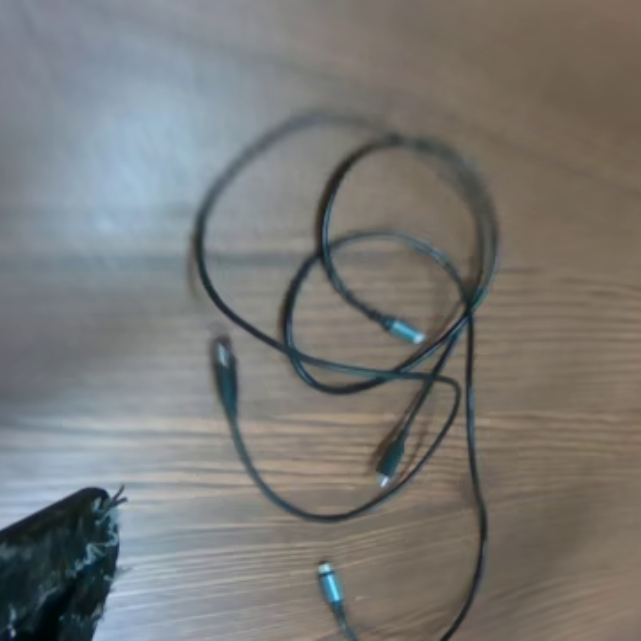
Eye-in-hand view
Please say distance from gripper finger tip until the small plug at (394, 453). [cm] Answer: 32.0 centimetres
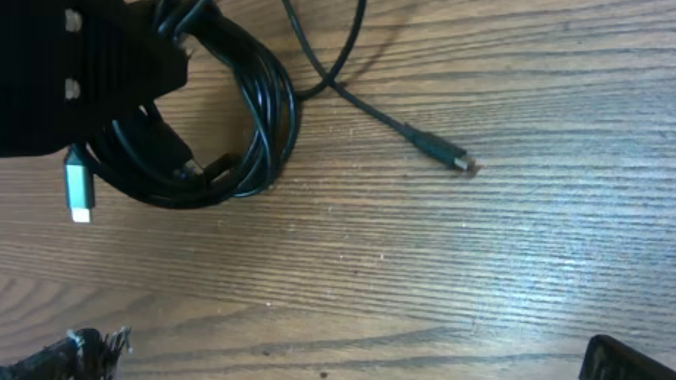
Please say distance from gripper finger tip until the small plug at (73, 164). [cm] Answer: 16.4 centimetres
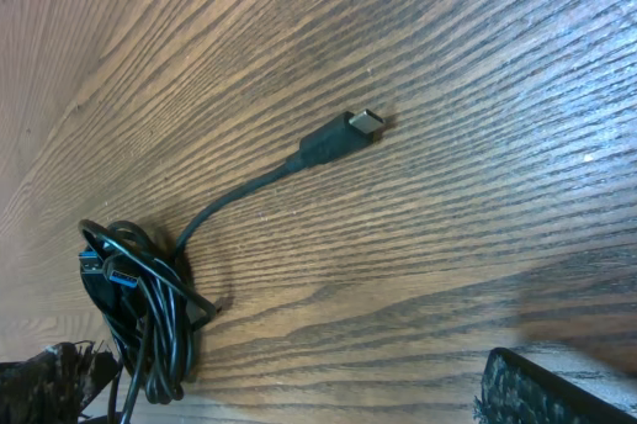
Please say distance from gripper finger tip until the plug at (345, 134). [cm] Answer: 6.7 centimetres
